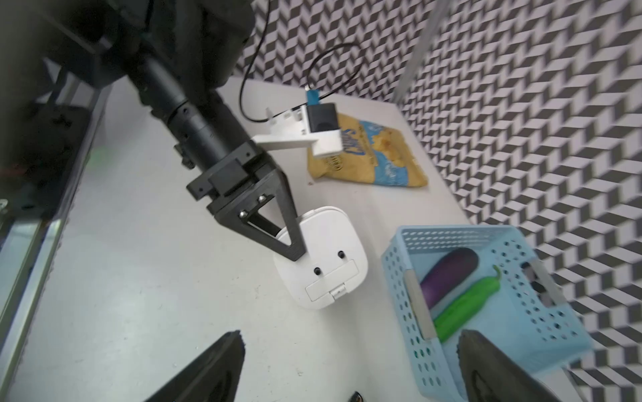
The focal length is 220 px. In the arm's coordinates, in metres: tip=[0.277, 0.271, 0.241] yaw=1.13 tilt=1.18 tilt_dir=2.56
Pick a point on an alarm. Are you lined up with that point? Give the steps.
Alarm: at (330, 240)
Spot straight below the gripper: (276, 381)
Error right in the image ≈ 0.014 m
Error up in the image ≈ 0.086 m
Image right, in the arm's axes = (cos(yaw), sin(yaw)) = (cos(1.13), sin(1.13)) = (0.427, 0.904)
Image up, in the arm's axes = (-sin(yaw), cos(yaw)) = (-0.904, 0.427)
Move = error right * image right + error up * image up = 0.014 * (0.427, 0.904) + 0.086 * (-0.904, 0.427) = (-0.072, 0.049) m
New position = tip + move = (0.277, 0.271) + (-0.072, 0.049) = (0.205, 0.320) m
Distance to move = sqrt((-0.072)^2 + 0.049^2) = 0.087 m
Lined up (within 0.02 m)? 0.087 >= 0.02, so no
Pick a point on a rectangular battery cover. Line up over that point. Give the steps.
Rectangular battery cover: at (331, 282)
Spot straight below the gripper: (276, 381)
Error right in the image ≈ 0.023 m
Error up in the image ≈ 0.059 m
Image right, in the arm's axes = (cos(yaw), sin(yaw)) = (cos(1.13), sin(1.13)) = (0.427, 0.904)
Image up, in the arm's axes = (-sin(yaw), cos(yaw)) = (-0.904, 0.427)
Move = error right * image right + error up * image up = 0.023 * (0.427, 0.904) + 0.059 * (-0.904, 0.427) = (-0.044, 0.046) m
New position = tip + move = (0.277, 0.271) + (-0.044, 0.046) = (0.233, 0.317) m
Distance to move = sqrt((-0.044)^2 + 0.046^2) = 0.064 m
Lined up already (within 0.02 m)? 0.064 >= 0.02, so no
